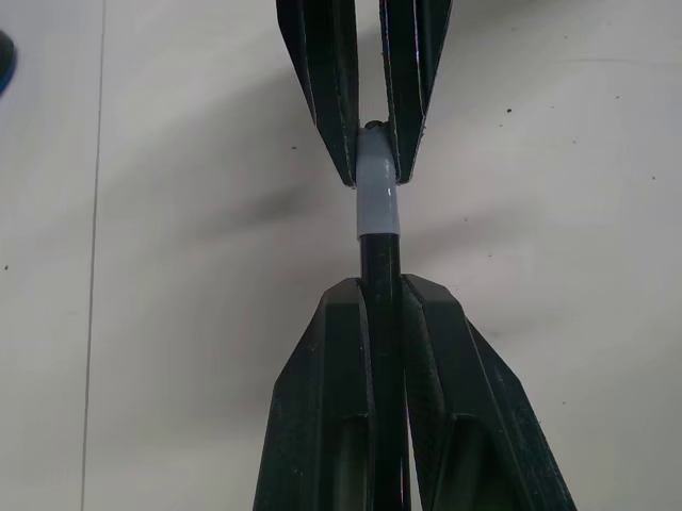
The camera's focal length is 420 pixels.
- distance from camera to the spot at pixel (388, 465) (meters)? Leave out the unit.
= 0.078
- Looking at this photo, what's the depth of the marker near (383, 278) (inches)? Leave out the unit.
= 3.7
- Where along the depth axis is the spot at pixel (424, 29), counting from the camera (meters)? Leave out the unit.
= 0.089
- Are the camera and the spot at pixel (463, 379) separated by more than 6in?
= No.
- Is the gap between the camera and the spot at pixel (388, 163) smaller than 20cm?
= Yes.
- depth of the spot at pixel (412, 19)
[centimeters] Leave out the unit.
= 8.9
